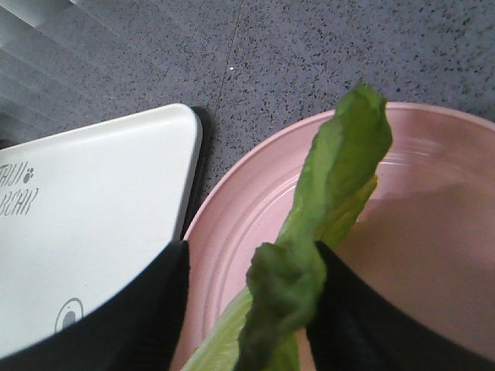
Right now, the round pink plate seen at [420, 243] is 90 millimeters from the gripper tips.
